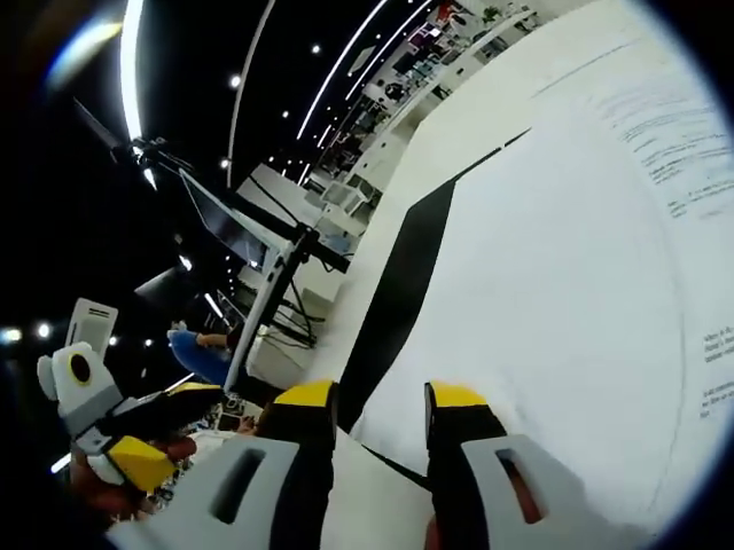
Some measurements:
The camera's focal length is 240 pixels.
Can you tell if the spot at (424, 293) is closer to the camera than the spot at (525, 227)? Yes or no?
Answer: No.
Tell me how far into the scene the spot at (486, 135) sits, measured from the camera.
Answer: 26.9 centimetres.
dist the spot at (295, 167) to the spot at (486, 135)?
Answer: 541.8 centimetres.
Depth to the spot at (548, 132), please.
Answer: 14.8 centimetres.
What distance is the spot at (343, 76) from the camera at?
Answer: 389.1 centimetres.
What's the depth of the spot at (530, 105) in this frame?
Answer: 20.1 centimetres.
